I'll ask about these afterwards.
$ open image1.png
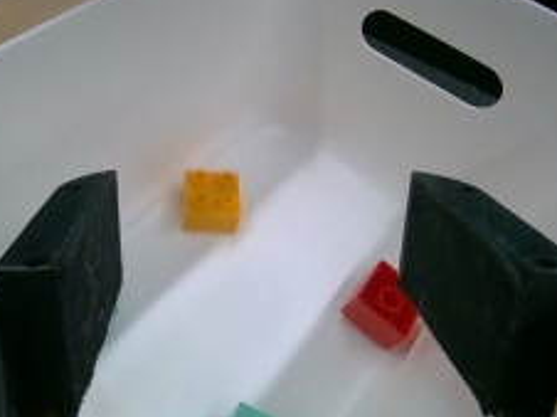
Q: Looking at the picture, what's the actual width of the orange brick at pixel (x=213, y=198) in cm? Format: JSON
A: {"value_cm": 3.2}
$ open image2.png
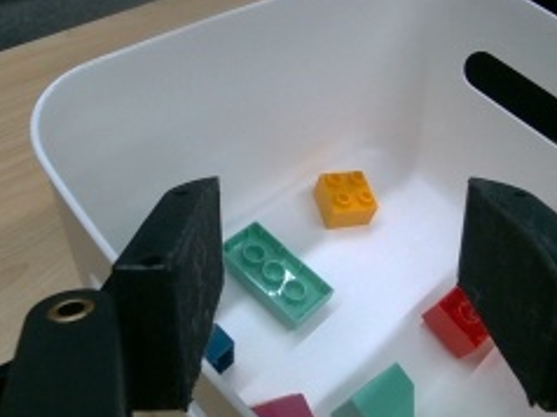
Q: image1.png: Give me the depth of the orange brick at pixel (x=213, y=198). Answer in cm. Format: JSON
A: {"value_cm": 30.5}
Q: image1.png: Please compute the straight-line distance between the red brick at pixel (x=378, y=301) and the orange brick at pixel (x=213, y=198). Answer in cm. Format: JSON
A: {"value_cm": 10.4}
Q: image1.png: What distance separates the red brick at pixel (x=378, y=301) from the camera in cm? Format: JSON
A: {"value_cm": 27.2}
